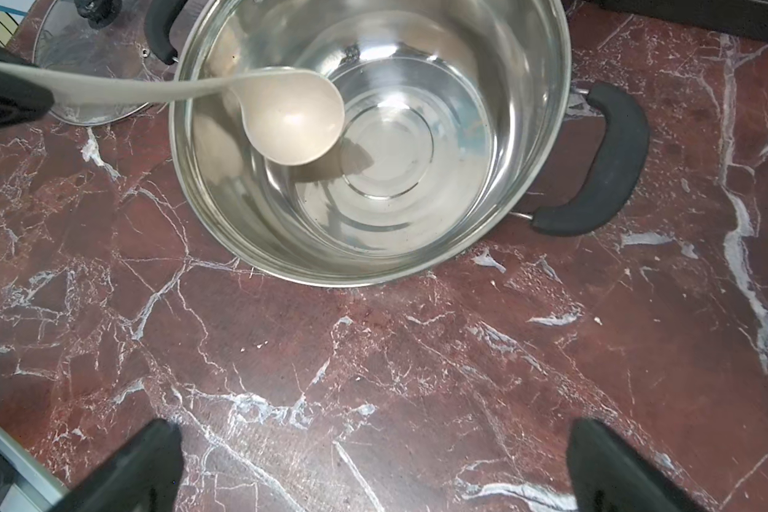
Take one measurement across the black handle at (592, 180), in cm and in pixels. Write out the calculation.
True size: about 7.5 cm
Edges: (568, 235), (631, 97)
Apparent size = sqrt((631 - 568)^2 + (235 - 97)^2) = 152 px
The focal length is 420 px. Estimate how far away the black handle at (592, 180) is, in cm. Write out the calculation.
Depth = focal length * true size / apparent size = 420 * 7.5 / 152 = 20.7 cm
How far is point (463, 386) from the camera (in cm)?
30.6
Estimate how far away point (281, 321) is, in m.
0.351
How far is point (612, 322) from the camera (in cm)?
29.6
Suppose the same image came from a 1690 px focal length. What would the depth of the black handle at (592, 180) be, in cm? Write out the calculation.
Depth = focal length * true size / apparent size = 1690 * 7.5 / 152 = 83.4 cm
